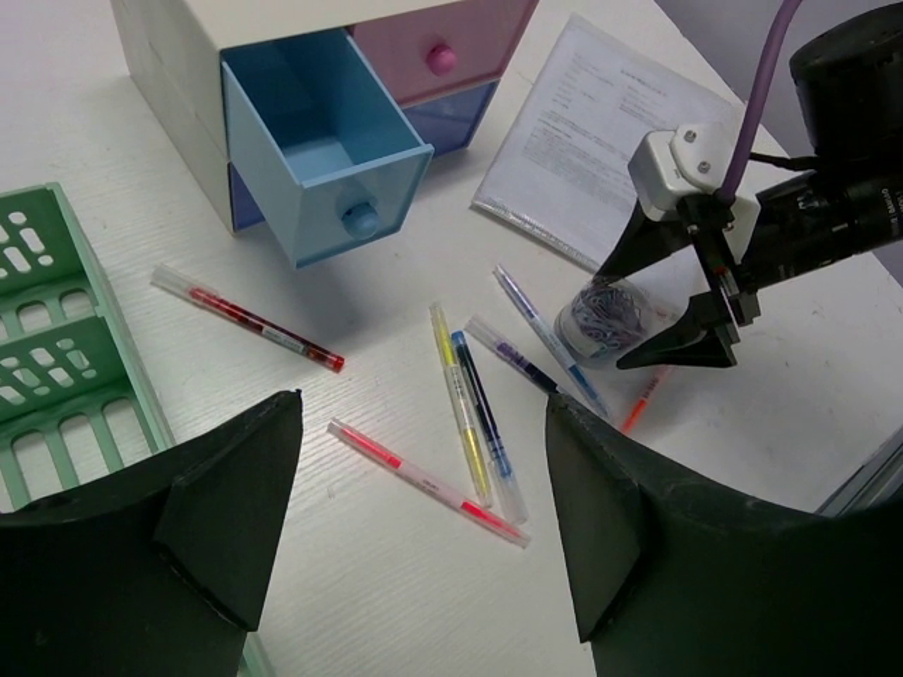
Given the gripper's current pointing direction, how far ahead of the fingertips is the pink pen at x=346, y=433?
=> 10.2 cm
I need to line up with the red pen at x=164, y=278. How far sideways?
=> 18.2 cm left
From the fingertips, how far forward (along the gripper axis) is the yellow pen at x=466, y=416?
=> 12.6 cm
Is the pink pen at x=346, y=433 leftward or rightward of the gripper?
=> left
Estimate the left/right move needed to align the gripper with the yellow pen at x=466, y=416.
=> 2.2 cm right
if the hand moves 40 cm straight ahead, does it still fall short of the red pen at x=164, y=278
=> nope
